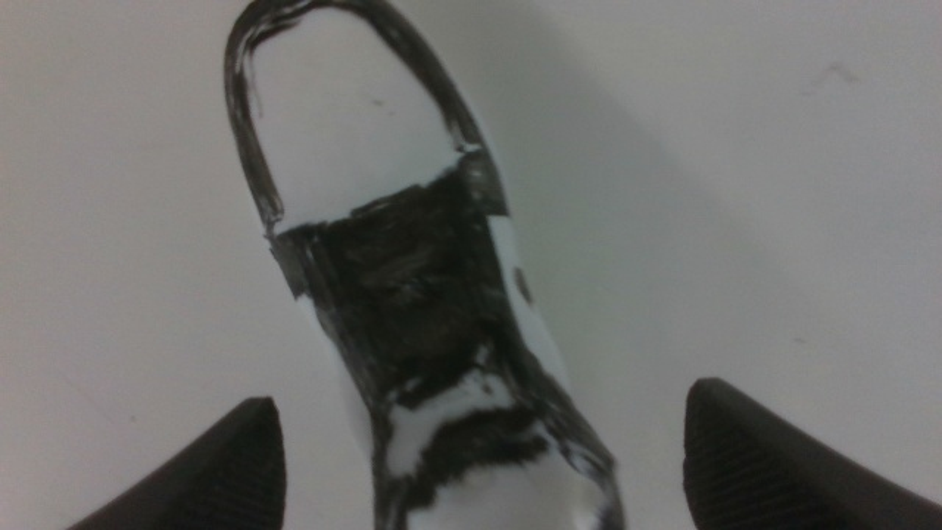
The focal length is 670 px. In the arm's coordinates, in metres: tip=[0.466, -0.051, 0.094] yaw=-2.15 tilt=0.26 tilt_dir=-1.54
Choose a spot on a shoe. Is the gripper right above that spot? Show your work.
Shoe: at (484, 410)
Spot straight below the gripper: (493, 438)
Offset right in the image ≈ -0.002 m
Offset up in the image ≈ 0.006 m
Image right, in the arm's axes = (cos(yaw), sin(yaw)) = (cos(-2.15), sin(-2.15)) = (-0.547, -0.837)
Image up, in the arm's axes = (-sin(yaw), cos(yaw)) = (0.837, -0.547)
Move = offset right × image right + offset up × image up = -0.002 × (-0.547, -0.837) + 0.006 × (0.837, -0.547) = (0.006, -0.002) m
Target = tip + move = (0.466, -0.051) + (0.006, -0.002) = (0.472, -0.053) m
Distance to move = √(0.006² + (-0.002)²) = 0.006 m
Lined up (within 0.02 m)? 0.006 < 0.02, so yes
